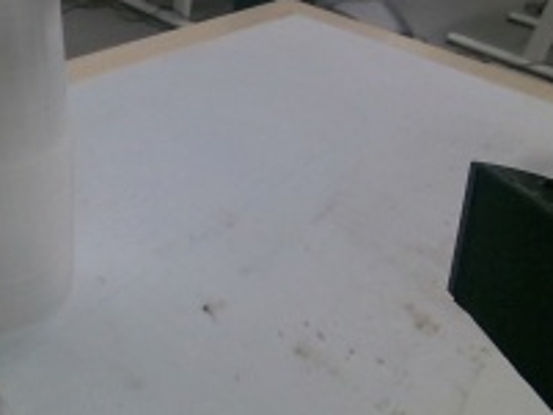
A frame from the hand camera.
Which is the more distant of point column 130, row 1 and point column 433, row 322? Reply in plain English.
Answer:
That would be point column 130, row 1.
Estimate the distance from the camera to point column 53, row 402. Reply in plain English.
Answer:
Roughly 24.3 centimeters from the viewpoint.
Find out if point column 210, row 86 is farther than 23 centimeters from the camera
Answer:
Yes
What's the distance to point column 463, row 267 from the camera position? Reply in plain English.
Answer:
I'd estimate 11.1 centimeters.
